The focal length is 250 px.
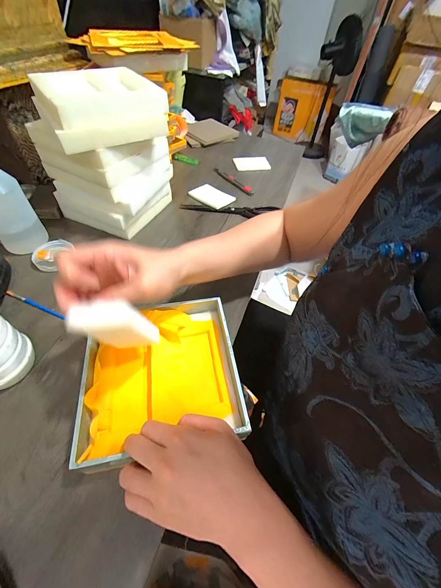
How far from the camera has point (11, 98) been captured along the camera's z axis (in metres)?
0.486

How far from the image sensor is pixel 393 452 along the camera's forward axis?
0.575 ft

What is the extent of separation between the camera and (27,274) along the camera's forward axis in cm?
46.3

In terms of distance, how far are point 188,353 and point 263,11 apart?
170.3 cm

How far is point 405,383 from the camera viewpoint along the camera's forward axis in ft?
0.549

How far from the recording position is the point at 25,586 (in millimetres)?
231

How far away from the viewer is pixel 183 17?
1.085 meters

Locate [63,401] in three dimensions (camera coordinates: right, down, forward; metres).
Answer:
(-0.204, 0.139, 0.330)

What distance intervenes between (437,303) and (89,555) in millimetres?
370

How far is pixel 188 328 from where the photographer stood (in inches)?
14.68

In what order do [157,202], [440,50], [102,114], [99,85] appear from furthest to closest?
[440,50]
[157,202]
[99,85]
[102,114]

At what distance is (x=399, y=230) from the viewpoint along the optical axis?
200 millimetres

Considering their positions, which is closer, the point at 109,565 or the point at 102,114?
the point at 109,565

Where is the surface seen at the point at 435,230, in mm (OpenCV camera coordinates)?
(150, -44, 177)

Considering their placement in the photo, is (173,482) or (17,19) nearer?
(173,482)

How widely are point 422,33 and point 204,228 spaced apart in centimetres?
259.5

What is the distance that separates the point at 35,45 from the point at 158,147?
326 mm

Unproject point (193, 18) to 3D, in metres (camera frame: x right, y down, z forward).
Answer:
(-0.110, -1.140, 1.052)

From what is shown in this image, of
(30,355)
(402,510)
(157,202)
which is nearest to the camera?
(402,510)

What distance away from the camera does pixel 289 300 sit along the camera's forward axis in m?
1.396

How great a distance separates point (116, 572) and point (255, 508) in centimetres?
15.6

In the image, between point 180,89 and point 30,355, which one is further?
point 180,89

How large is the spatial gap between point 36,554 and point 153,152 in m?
0.576
